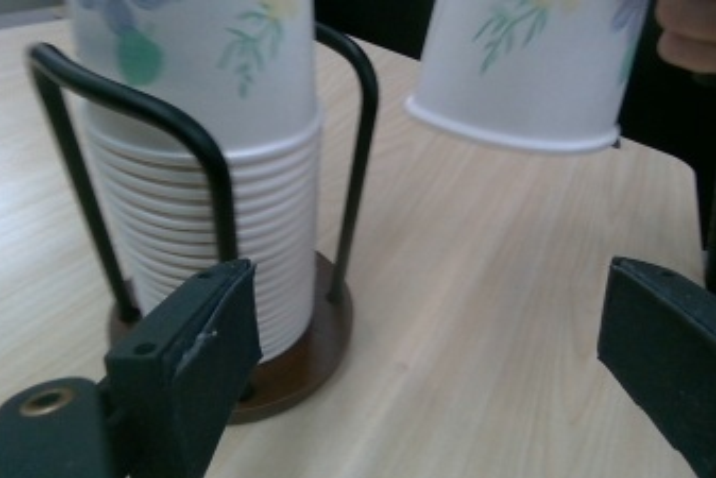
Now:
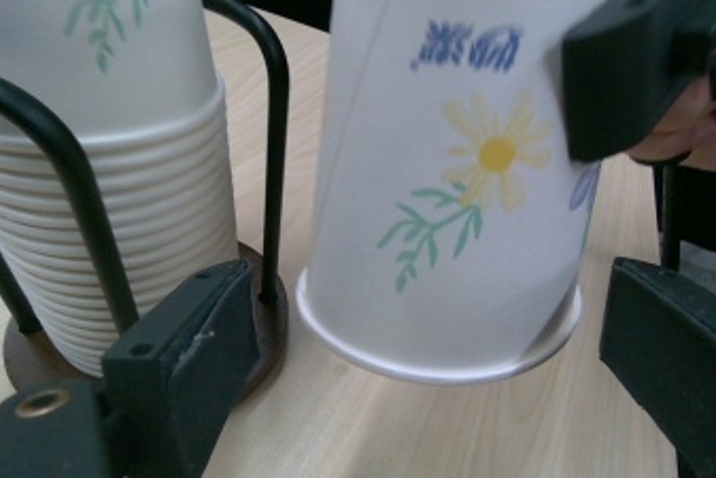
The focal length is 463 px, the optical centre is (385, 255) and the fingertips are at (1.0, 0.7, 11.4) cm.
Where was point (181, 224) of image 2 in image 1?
[282, 228]
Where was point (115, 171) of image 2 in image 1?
[242, 181]
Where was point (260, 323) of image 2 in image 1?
[327, 322]
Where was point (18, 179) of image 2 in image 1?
[160, 187]
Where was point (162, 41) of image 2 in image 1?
[288, 71]
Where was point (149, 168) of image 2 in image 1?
[265, 180]
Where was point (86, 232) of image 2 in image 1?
[220, 234]
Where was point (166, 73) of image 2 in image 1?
[287, 98]
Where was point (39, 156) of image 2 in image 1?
[183, 167]
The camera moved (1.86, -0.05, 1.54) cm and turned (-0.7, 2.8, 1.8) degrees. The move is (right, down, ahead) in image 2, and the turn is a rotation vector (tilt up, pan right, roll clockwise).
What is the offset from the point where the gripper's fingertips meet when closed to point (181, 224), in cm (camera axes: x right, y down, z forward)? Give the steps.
Same point in image 1: (282, 228)
Lens distortion: small
With the camera's turn undone = (282, 228) rotated by (0.7, -2.8, -1.8) degrees = (257, 226)
Parallax in x = 257 - 181 = 76 px
Pixels from centre = 257 - 385 = -128 px
Depth = (focal length * move right - pixels from centre * move ahead) / parallax = (463 * 1.86 - (-128) * 1.54) / 76 = (861.18 - (-197.12)) / 76 = 1058.3 / 76 = 13.9 cm
Right of the camera = (x - centre x) * depth / focal length = (181 - 385) * 13.9 / 463 = -6.1 cm
Down from the camera = (y - centre y) * depth / focal length = (224 - 255) * 13.9 / 463 = -0.9 cm
From the fingertips = (right, down, depth) - fingertips = (-6.1, -0.9, 13.9) - (1.0, 0.7, 11.4) = (-7.1, -1.6, 2.5) cm
Would closing now pinch that exact spot? no
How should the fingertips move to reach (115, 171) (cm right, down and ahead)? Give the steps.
Same point in image 1: (242, 181)
Lens distortion: small
With the camera's turn undone = (242, 181) rotated by (0.7, -2.8, -1.8) degrees = (214, 179)
Parallax in x = 214 - 115 = 99 px
Pixels from centre = 214 - 385 = -171 px
Depth = (focal length * move right - pixels from centre * move ahead) / parallax = (463 * 1.86 - (-171) * 1.54) / 99 = (861.18 - (-263.34)) / 99 = 1124.52 / 99 = 11.4 cm
Right of the camera = (x - centre x) * depth / focal length = (115 - 385) * 11.4 / 463 = -6.6 cm
Down from the camera = (y - centre y) * depth / focal length = (171 - 255) * 11.4 / 463 = -2.1 cm
From the fingertips = (right, down, depth) - fingertips = (-6.6, -2.1, 11.4) - (1.0, 0.7, 11.4) = (-7.6, -2.8, 0.0) cm
Would closing now pinch that exact spot? no
